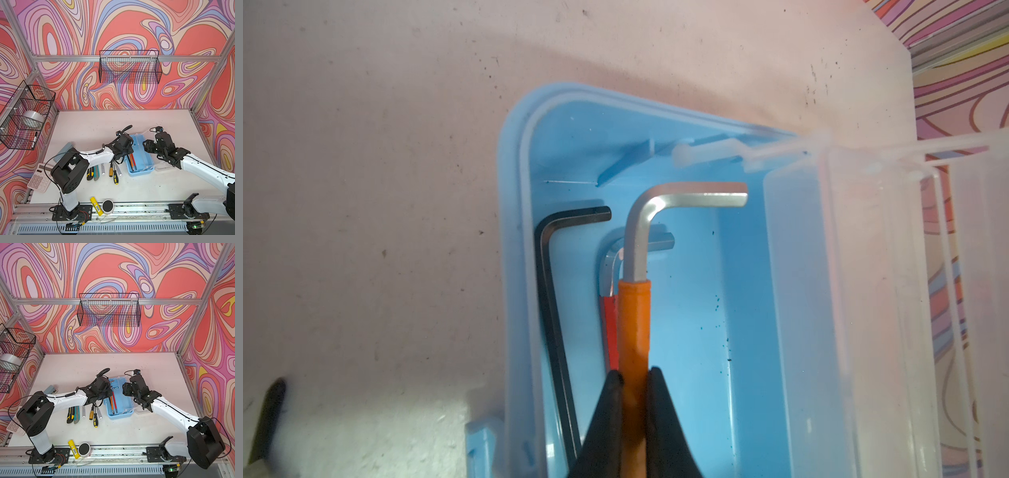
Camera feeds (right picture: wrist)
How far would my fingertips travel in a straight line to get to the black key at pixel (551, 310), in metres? About 0.059 metres.
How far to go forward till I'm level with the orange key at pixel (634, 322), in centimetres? About 0.5 centimetres.
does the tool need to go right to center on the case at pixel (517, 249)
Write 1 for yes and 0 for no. 0
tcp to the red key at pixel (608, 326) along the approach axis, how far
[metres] About 0.049 metres.
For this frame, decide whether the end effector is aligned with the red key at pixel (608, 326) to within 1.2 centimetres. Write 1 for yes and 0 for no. 0
